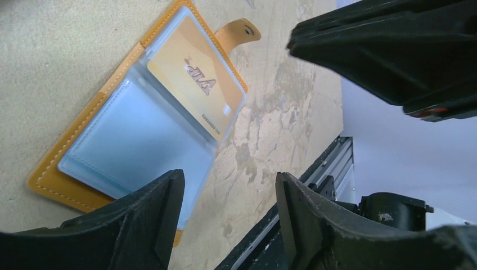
In order to align with the card holder at (138,112), should the arm translate left or right? left
How much further along its pointing direction must the tool tip go to reach the level of the card holder at (138,112)? Give it in m. 0.031 m
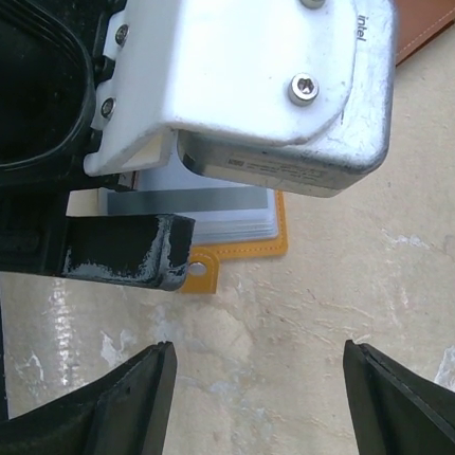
In order to align with the brown wallet, should the arm translate left or right? right
How much further along its pointing direction must the tool tip go to reach the level of the brown wallet? Give it in m. 0.197 m
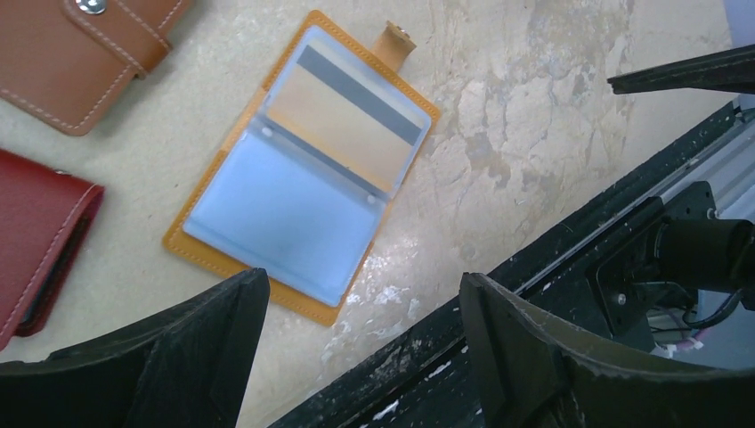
In order to align with the brown wallet at (79,45), should the arm translate left or right? left
How much further along its pointing direction must the tool tip go to reach the level of the dark red wallet at (51,201)? Give it in m. 0.030 m
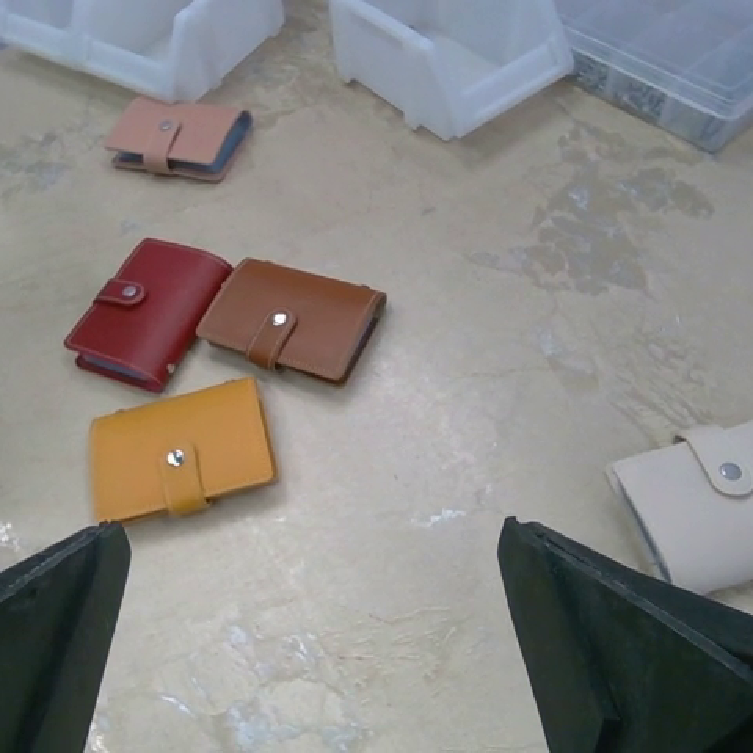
In order to align with the white wallet at (742,501), should the arm translate left or right? right
How much further along its pointing direction must the tool tip go to reach the level of the card holder at (179,451)? Give it in m. 0.181 m
